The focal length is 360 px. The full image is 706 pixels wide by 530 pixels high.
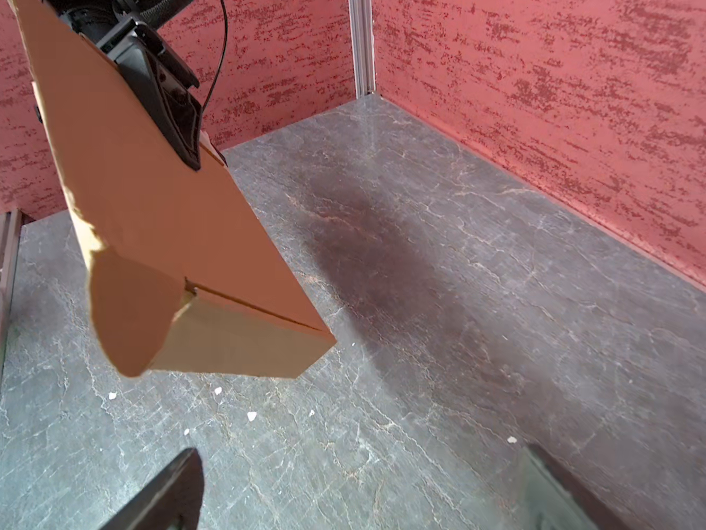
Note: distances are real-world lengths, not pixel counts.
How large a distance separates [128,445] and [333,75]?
2.457 feet

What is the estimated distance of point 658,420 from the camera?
310 mm

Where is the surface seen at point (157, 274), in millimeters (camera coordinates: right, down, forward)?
(-66, 3, 121)

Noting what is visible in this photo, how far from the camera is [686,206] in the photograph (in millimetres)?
396

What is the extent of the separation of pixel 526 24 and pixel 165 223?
520mm

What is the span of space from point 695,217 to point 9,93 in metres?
0.944

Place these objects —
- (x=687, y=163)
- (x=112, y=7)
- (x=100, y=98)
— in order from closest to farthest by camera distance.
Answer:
(x=100, y=98) → (x=112, y=7) → (x=687, y=163)

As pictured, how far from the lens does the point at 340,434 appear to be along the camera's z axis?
33.1cm

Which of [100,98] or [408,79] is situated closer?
[100,98]

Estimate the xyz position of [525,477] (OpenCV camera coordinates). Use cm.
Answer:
(4.4, 5.1, 9.2)

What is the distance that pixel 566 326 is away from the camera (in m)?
0.379

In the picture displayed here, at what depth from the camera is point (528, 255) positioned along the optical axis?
1.468ft

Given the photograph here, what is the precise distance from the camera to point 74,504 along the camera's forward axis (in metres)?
0.315

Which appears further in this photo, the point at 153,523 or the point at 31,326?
the point at 31,326

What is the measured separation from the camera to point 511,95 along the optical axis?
531mm

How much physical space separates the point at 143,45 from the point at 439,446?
1.222ft

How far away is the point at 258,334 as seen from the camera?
0.178 meters

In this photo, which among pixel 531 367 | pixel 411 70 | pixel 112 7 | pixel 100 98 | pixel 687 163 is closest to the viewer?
pixel 100 98

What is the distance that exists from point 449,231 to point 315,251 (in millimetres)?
185

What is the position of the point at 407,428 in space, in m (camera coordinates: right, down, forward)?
(0.050, 0.141, 0.328)

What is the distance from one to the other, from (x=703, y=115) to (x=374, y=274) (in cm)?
36.6

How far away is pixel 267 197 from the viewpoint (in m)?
0.587

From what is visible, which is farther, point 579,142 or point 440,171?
point 440,171
